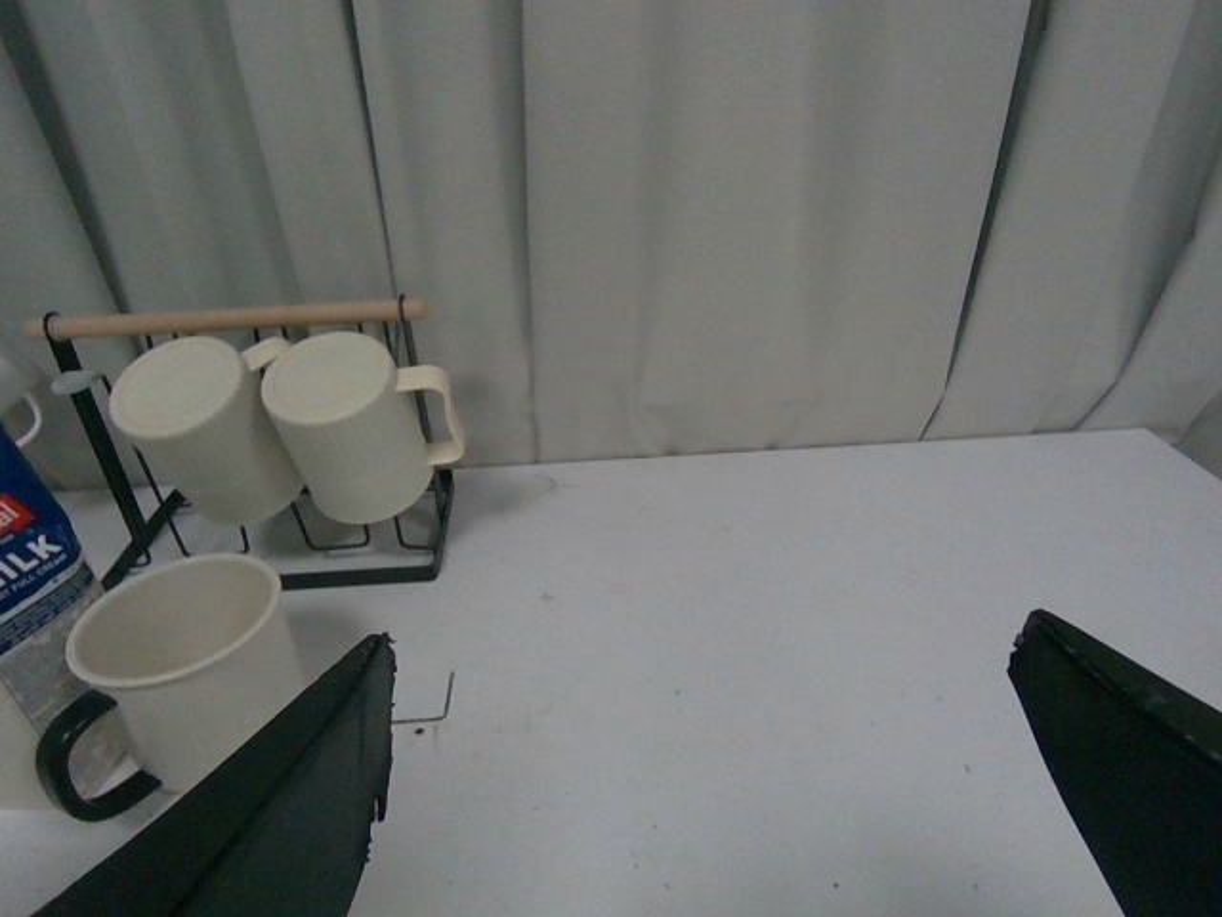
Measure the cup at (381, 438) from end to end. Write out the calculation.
Actual size ≈ 11.5 cm
Endpoints: (326, 334), (413, 500)
Size in the image = √((413 − 326)² + (500 − 334)²) = 187 px
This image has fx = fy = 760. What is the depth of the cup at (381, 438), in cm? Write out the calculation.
Depth = focal length × actual size ÷ size in the image = 760 × 11.5 ÷ 187 = 46.7 cm
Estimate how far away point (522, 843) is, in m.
0.357
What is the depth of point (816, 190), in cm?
52.9
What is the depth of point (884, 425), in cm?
66.6
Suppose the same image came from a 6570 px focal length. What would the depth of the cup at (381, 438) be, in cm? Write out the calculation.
Depth = focal length × actual size ÷ size in the image = 6570 × 11.5 ÷ 187 = 404.0 cm
